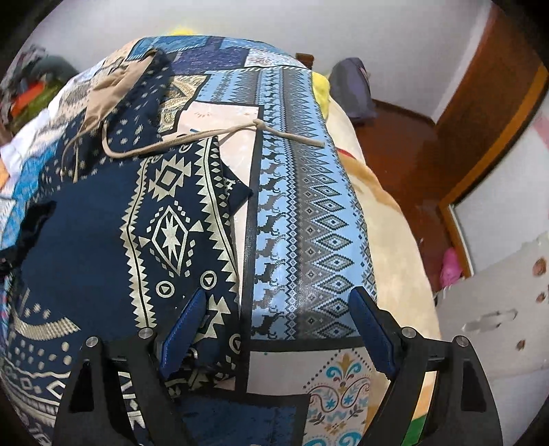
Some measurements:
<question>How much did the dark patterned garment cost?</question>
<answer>Can't tell from the photo.</answer>
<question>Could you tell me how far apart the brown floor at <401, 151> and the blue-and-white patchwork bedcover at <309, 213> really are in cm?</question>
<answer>139.7</answer>
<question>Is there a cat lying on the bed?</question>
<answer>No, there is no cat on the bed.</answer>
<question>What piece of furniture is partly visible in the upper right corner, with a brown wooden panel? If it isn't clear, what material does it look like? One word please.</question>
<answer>Wood</answer>
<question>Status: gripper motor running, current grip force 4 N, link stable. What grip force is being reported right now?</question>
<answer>4 N</answer>
